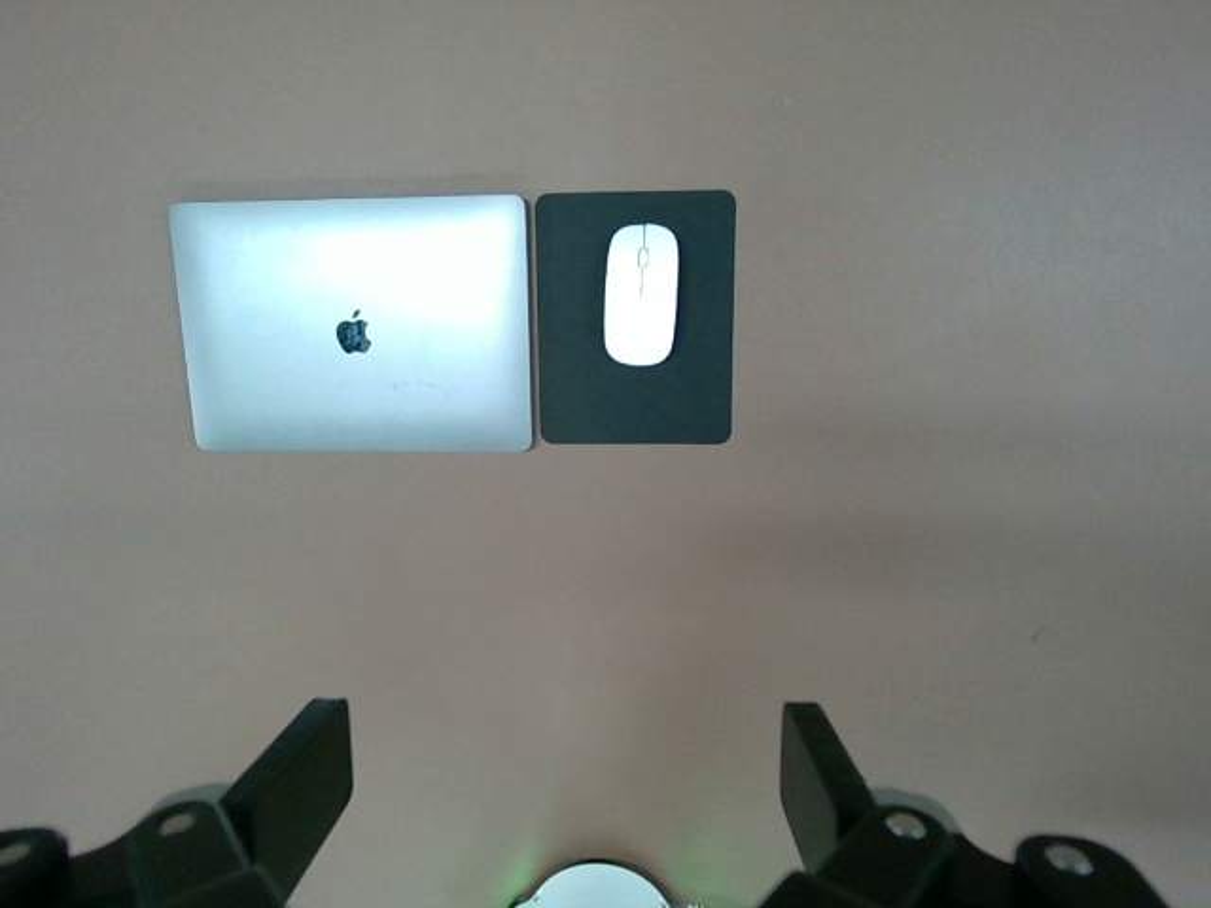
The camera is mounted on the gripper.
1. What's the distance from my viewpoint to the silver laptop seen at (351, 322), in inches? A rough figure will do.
about 25 in
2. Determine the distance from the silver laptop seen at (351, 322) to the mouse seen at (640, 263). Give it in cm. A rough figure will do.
about 25 cm
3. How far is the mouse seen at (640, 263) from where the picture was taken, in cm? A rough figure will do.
about 60 cm
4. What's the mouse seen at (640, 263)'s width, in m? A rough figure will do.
about 0.06 m
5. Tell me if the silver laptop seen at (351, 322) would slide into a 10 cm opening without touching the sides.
nope
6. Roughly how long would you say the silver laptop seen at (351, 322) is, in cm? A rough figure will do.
about 30 cm
